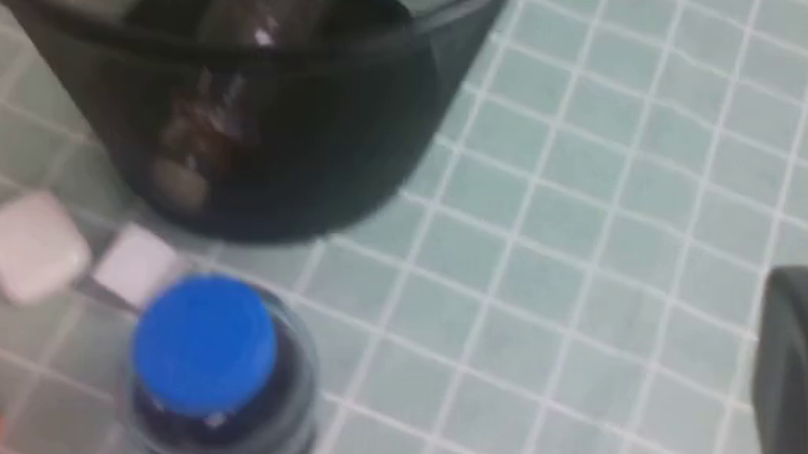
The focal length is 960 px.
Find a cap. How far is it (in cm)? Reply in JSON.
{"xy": [203, 350], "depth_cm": 33.3}
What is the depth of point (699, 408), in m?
0.529
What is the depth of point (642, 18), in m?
0.637
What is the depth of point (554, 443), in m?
0.508
